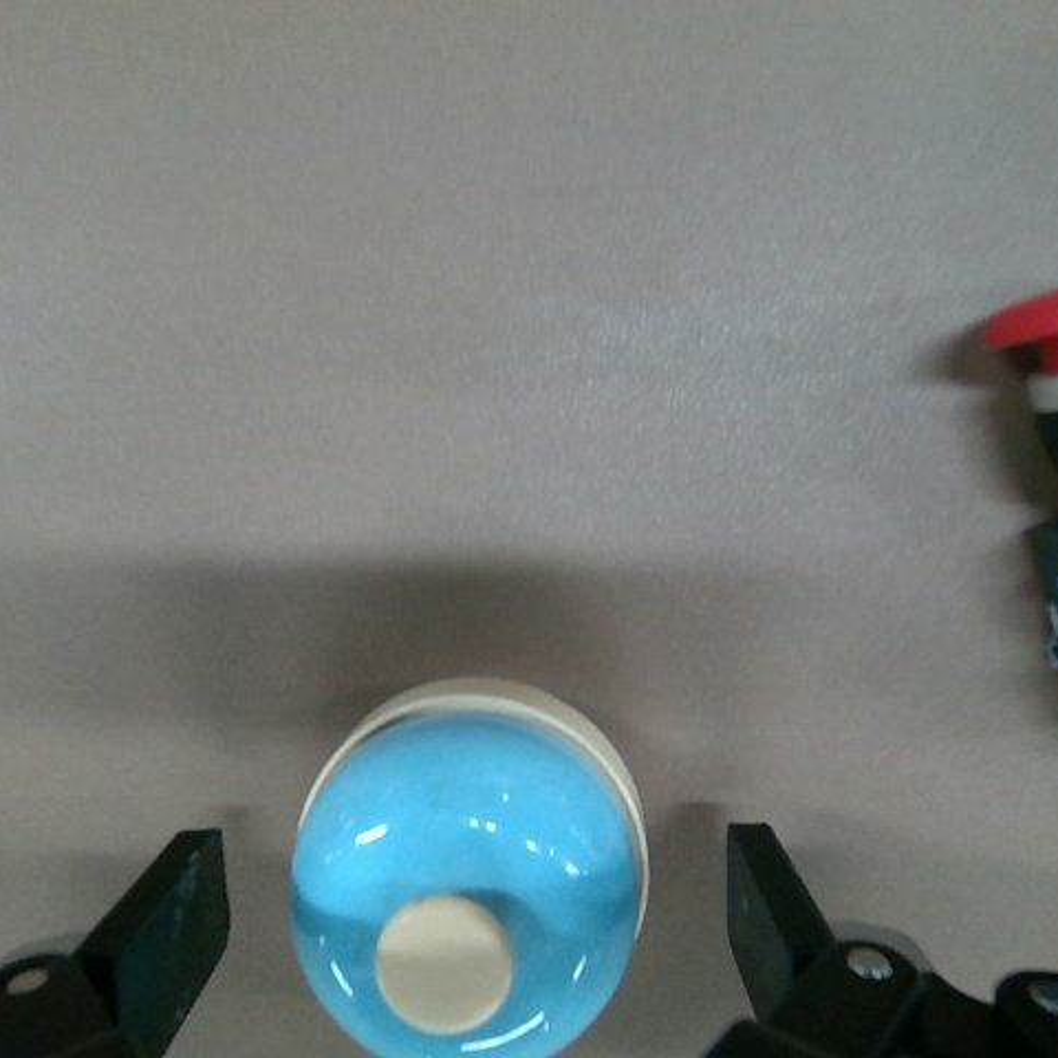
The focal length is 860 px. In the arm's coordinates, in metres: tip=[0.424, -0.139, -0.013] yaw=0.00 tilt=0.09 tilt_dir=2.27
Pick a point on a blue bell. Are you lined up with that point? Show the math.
Blue bell: pixel (474, 871)
Where the gripper would land: (475, 842)
Error right in the image ~ 0.004 m
Error up in the image ~ 0.010 m (measured in the arm's xy plane; from this camera angle, the point appears below the landing spot)
Image right, in the arm's axes = (cos(yaw), sin(yaw)) = (cos(0.00), sin(0.00)) = (1.000, 0.000)
Image up, in the arm's axes = (-sin(yaw), cos(yaw)) = (0.000, 1.000)
Move = error right * image right + error up * image up = 0.004 * (1.000, 0.000) + 0.010 * (0.000, 1.000) = (0.004, 0.010) m
New position = tip + move = (0.424, -0.139) + (0.004, 0.010) = (0.428, -0.129) m
Distance to move = sqrt(0.004**2 + 0.010**2) = 0.011 m
Lined up (within 0.02 m)? 0.011 < 0.02, so yes
